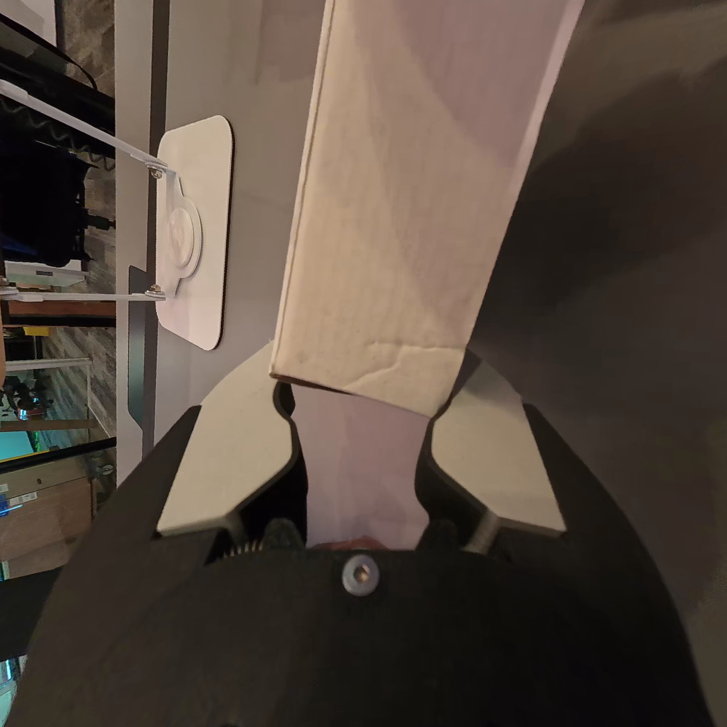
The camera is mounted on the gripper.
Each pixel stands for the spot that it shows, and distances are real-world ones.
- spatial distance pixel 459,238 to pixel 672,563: 160 mm
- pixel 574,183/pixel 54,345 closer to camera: pixel 574,183
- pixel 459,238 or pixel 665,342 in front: pixel 459,238
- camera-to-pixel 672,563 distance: 124 mm
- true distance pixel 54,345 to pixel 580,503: 6138 mm
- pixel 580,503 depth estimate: 63 mm
